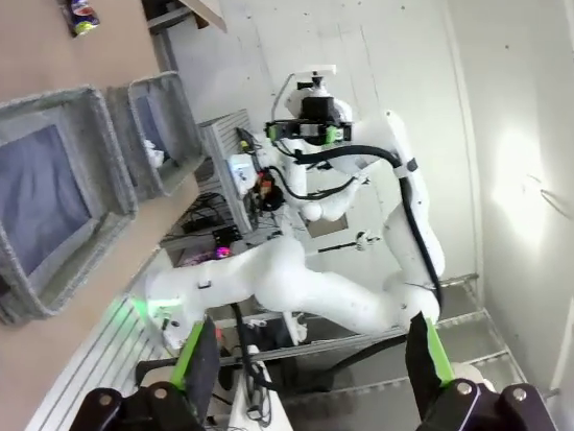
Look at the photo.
In terms of distance to the camera, between pixel (522, 210) and pixel (192, 48) the larger belongs to pixel (192, 48).
In terms of distance to the camera, between pixel (206, 236) and pixel (481, 339) the larger belongs to pixel (481, 339).
The scene depth at pixel (498, 363) is 9.5 ft.
Relative to the camera, pixel (393, 8) sits at a depth of 9.8 ft.
The direct distance between pixel (522, 210) and pixel (192, 48) works out to 10.4 ft.
Pixel (280, 229) appears at a camera distance of 8.8 ft.
